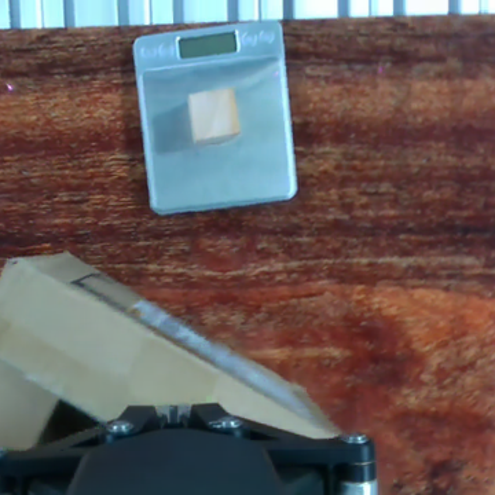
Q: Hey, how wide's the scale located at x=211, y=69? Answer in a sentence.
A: The real-world width of the scale located at x=211, y=69 is close to 10.6cm.
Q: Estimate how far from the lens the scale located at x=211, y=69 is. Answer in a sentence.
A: The scale located at x=211, y=69 sits 44.2cm from the camera.
